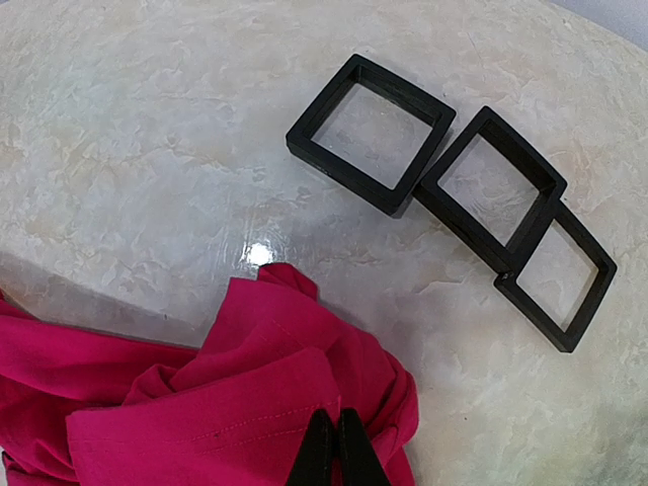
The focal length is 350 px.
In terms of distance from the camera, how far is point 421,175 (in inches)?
7.03

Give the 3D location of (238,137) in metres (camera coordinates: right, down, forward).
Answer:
(-0.052, -0.063, 0.194)

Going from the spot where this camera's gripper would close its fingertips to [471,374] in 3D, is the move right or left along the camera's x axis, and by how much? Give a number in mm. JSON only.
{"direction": "right", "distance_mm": 80}

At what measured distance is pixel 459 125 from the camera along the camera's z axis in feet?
0.636

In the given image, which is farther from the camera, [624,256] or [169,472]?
[624,256]

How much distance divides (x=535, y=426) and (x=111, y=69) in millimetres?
385

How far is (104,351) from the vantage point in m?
0.160

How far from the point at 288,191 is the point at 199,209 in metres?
0.052

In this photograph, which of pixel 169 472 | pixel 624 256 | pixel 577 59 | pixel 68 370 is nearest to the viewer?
pixel 169 472

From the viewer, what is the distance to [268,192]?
18.9 centimetres

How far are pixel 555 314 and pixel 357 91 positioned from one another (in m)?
0.183

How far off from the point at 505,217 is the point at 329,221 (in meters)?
0.104

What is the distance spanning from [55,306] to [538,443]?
327 millimetres

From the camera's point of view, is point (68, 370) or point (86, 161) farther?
point (86, 161)

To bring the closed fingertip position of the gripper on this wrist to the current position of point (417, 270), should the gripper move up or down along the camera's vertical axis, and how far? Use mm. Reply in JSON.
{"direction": "up", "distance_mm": 38}

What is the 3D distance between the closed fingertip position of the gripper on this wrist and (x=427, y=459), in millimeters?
117

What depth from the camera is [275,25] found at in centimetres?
20.7

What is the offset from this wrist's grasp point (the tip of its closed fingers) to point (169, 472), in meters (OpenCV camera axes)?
(-0.069, 0.046, 0.022)

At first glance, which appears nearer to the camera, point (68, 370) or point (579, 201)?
point (68, 370)

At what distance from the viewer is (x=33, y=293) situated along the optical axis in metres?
0.181

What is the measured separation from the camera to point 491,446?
165 millimetres

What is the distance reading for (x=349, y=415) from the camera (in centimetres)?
7.9

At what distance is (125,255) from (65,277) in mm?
53

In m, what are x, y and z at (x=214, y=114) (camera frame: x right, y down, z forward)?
(-0.069, -0.079, 0.197)

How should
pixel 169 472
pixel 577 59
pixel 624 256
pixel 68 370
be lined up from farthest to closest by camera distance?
pixel 577 59
pixel 624 256
pixel 68 370
pixel 169 472

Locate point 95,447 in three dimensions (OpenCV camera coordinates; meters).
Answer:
(-0.115, 0.102, 0.125)

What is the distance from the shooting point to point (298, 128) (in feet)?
0.569
